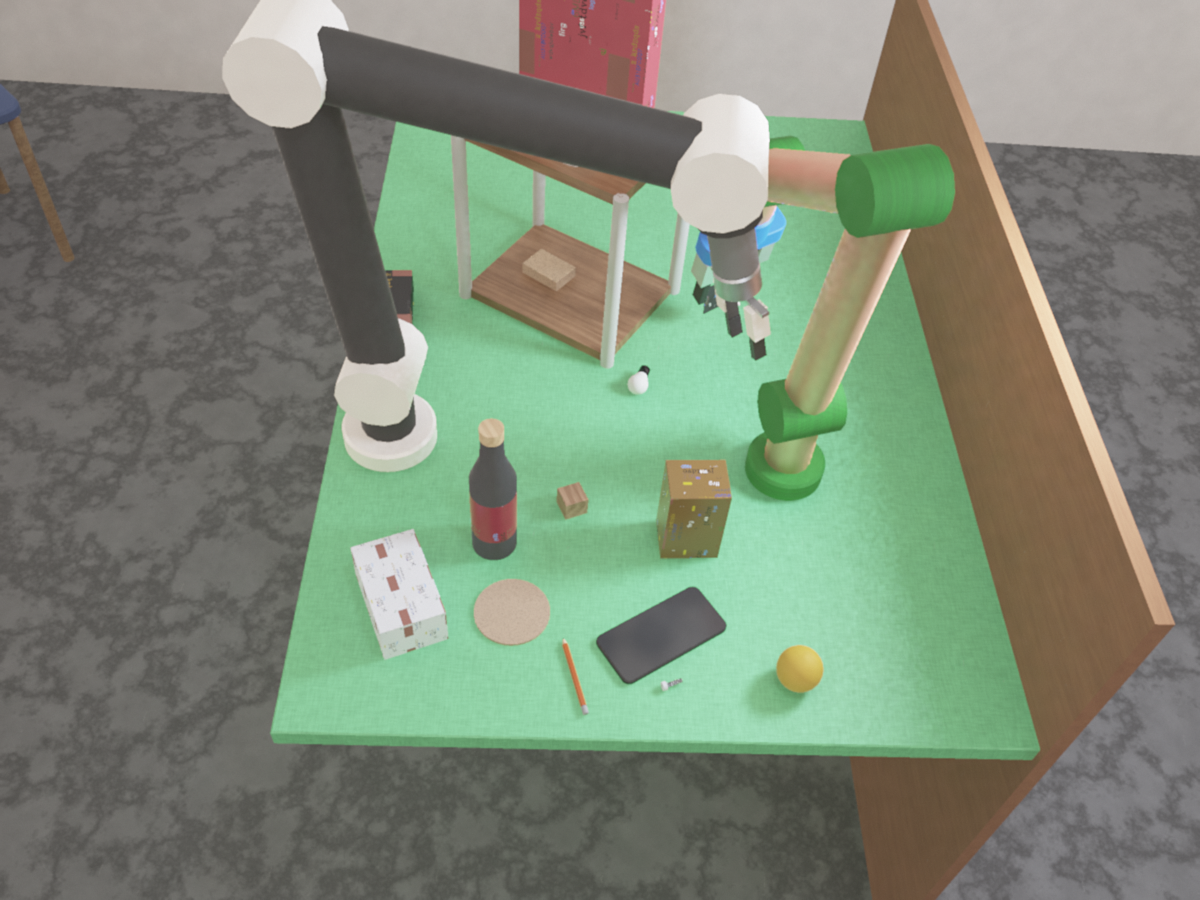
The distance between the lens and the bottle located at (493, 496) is 4.4 feet.
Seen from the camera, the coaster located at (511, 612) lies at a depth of 4.6 feet.
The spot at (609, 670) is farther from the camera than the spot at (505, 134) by 0.7 feet.
